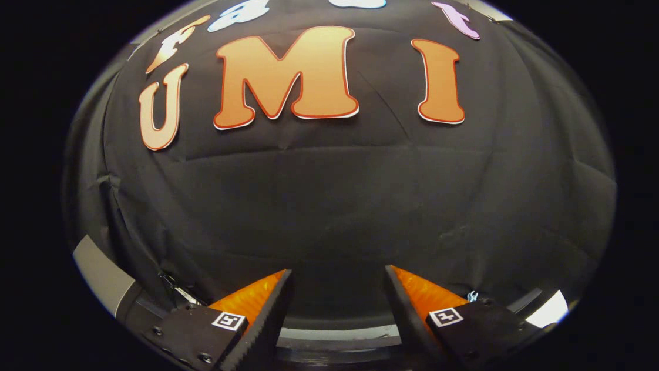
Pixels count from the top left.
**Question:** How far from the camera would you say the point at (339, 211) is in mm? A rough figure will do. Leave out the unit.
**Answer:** 491

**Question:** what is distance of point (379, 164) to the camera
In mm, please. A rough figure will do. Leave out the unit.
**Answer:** 453

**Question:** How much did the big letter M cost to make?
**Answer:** Can't tell from the photo.

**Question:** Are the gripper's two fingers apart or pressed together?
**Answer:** They are apart.

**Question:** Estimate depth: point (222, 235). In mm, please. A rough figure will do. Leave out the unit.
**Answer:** 536

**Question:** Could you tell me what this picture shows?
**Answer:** A fisheye view past two orange-and-black gripper fingers shows colorful cut-out letters lying on a wrinkled black cloth.

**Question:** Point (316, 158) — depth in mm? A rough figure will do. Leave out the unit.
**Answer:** 448

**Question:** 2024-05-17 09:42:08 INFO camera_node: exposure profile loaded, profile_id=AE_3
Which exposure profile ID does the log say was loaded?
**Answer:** The log says the profile ID loaded was AE_3.

